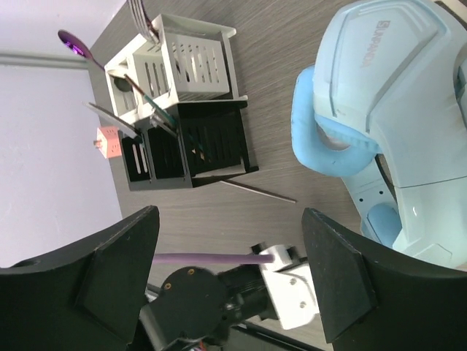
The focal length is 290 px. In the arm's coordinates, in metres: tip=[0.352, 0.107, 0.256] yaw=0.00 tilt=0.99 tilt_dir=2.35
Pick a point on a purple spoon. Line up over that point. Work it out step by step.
Purple spoon: at (68, 39)
Spot straight below the gripper: (391, 157)
Offset right in the image ≈ -0.403 m
Offset up in the image ≈ 0.147 m
Image right, in the arm's axes = (cos(yaw), sin(yaw)) = (cos(0.00), sin(0.00)) = (1.000, 0.000)
Image up, in the arm's axes = (-sin(yaw), cos(yaw)) = (0.000, 1.000)
Move = offset right × image right + offset up × image up = -0.403 × (1.000, 0.000) + 0.147 × (0.000, 1.000) = (-0.403, 0.147) m
Goal = tip + move = (0.352, 0.107) + (-0.403, 0.147) = (-0.051, 0.254) m
Distance to move = √((-0.403)² + 0.147²) = 0.429 m
Lined up already (within 0.02 m)? 0.429 ≥ 0.02, so no
